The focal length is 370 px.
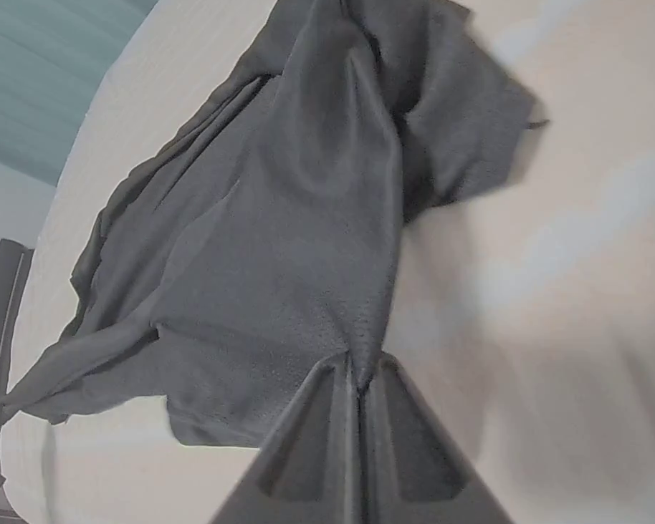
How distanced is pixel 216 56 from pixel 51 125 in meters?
2.159

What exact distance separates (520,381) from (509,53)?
4.62 inches

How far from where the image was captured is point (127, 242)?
0.315 m

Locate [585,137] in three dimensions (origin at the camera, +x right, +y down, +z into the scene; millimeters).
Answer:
(82, -35, 97)

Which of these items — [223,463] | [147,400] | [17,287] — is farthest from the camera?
[17,287]

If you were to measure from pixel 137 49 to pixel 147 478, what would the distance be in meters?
1.013

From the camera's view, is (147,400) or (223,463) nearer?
(223,463)

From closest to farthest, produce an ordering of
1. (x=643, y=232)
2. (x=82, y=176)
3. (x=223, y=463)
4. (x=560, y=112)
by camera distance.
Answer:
1. (x=643, y=232)
2. (x=560, y=112)
3. (x=223, y=463)
4. (x=82, y=176)

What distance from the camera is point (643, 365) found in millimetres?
78

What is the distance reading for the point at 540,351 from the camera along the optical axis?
3.84 inches

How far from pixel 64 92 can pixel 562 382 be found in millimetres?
2306

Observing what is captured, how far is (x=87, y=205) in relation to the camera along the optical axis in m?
0.554

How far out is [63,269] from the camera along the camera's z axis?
554 mm

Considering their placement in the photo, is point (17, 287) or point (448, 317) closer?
point (448, 317)

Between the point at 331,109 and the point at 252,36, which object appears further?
the point at 252,36

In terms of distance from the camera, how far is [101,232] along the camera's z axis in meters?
0.356

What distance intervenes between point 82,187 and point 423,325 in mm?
764

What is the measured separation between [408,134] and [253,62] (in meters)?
0.145

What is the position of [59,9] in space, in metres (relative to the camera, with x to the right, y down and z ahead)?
(-1.257, -1.049, 1.205)

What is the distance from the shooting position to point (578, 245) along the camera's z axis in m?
0.095

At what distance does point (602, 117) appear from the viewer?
0.305 feet

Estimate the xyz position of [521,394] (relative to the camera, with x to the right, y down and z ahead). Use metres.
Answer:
(0.054, 0.040, 0.099)

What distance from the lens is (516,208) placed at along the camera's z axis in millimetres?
110
